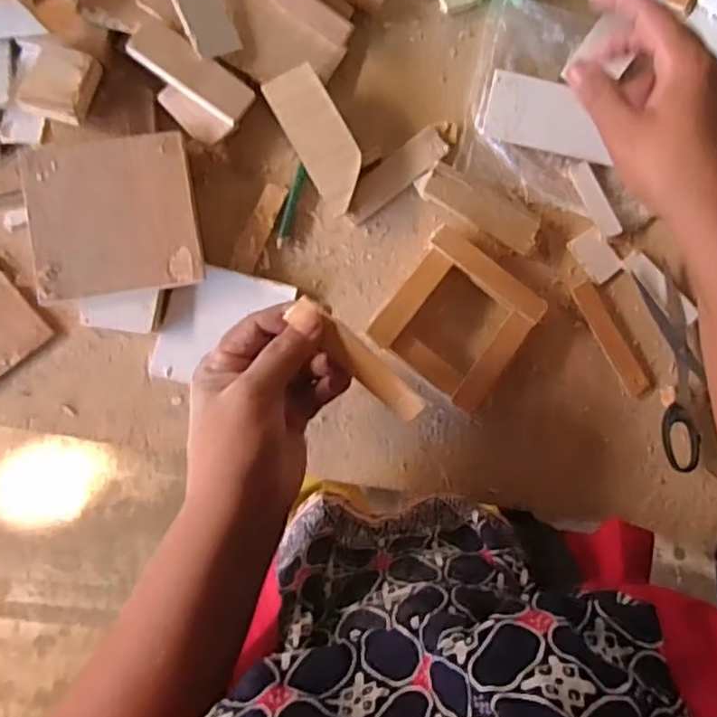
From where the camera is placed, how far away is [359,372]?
0.390 meters

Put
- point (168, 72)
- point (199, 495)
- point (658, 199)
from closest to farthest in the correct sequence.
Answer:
point (658, 199) → point (199, 495) → point (168, 72)

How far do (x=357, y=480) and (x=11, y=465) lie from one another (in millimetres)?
1112

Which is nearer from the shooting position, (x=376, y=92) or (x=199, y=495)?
(x=199, y=495)

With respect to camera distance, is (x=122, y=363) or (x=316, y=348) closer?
(x=316, y=348)

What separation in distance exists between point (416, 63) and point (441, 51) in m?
0.022

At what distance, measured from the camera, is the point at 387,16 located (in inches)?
18.56

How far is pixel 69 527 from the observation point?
1374 millimetres

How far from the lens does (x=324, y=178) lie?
0.452 metres

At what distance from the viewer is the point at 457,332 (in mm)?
477

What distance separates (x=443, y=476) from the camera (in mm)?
477

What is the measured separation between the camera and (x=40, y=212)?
0.453 meters

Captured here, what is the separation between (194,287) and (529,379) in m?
0.247

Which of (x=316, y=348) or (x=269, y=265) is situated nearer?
(x=316, y=348)

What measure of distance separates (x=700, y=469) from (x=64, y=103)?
0.516 meters

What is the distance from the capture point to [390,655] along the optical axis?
31.3 centimetres

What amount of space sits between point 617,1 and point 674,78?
0.215ft

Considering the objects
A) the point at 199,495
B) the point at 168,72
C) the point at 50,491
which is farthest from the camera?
the point at 50,491

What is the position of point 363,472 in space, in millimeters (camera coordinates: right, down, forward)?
(7, 80, 480)

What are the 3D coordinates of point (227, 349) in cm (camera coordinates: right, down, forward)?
(-7.3, -0.7, 39.5)

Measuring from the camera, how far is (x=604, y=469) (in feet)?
1.557

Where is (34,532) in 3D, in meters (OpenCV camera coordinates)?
(-0.597, 0.321, 1.368)

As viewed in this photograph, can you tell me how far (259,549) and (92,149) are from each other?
0.282 metres
